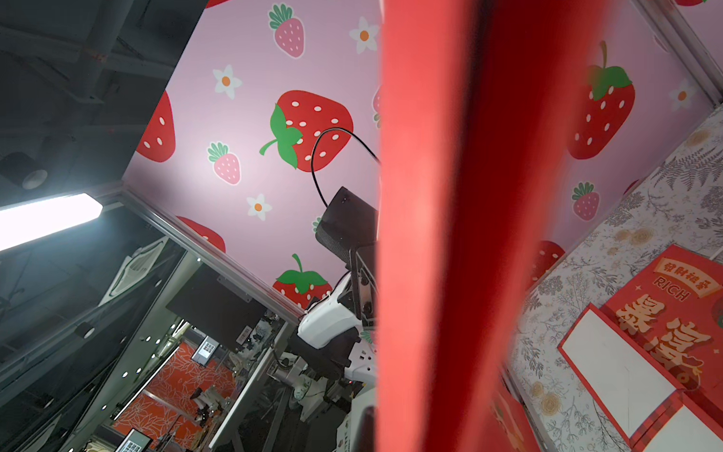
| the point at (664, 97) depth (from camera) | 26.8 inches. |
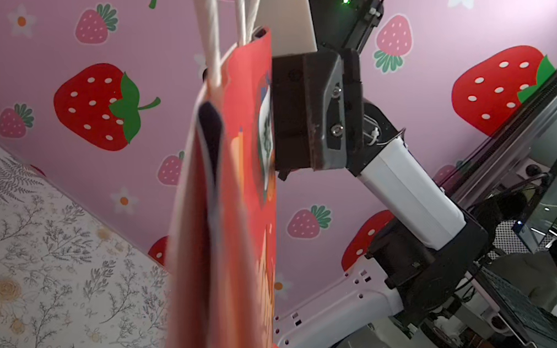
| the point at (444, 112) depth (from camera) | 27.7 inches. |
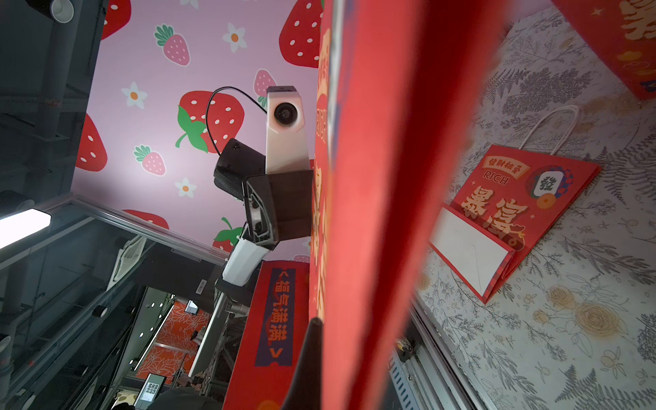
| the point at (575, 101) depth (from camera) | 16.6 inches. |
